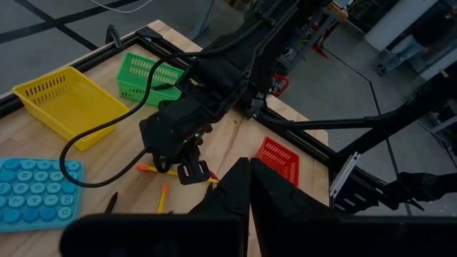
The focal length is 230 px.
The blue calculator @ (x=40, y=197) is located 14.7 in from the end effector's fingertips.
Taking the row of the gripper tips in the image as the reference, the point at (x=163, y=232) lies below it.
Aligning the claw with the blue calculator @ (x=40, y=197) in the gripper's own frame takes 11.3 in to the left and 5.9 in down.
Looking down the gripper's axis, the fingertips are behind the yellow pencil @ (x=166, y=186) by 11.7 in.
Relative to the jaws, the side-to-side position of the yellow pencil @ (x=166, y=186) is 5.5 in to the left.
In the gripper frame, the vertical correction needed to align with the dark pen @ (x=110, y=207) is 7.9 in down.
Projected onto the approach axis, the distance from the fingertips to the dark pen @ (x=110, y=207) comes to 8.8 in.
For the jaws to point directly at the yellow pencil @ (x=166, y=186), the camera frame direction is down.
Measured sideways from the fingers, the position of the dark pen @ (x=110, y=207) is 8.4 in to the left.
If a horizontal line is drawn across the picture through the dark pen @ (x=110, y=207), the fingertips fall above it.
